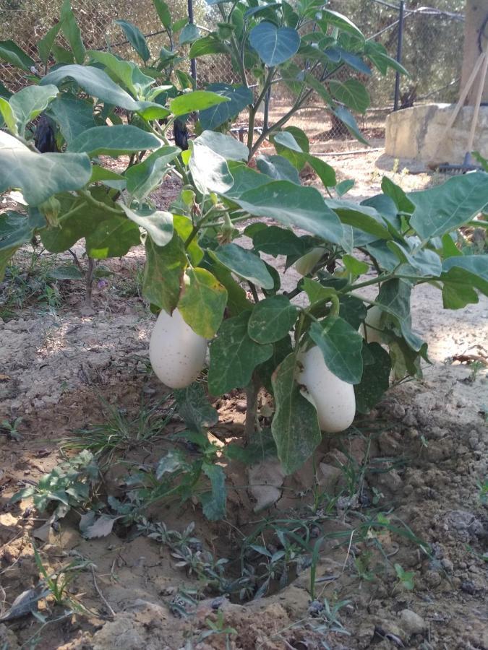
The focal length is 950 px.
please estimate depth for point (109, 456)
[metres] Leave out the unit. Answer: 1.384
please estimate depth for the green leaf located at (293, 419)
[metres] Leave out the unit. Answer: 1.197
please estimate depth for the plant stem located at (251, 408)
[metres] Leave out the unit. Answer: 1.369
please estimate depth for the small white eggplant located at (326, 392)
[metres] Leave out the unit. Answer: 1.202
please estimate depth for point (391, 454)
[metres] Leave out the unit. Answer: 1.414
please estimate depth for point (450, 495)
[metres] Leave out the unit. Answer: 1.281
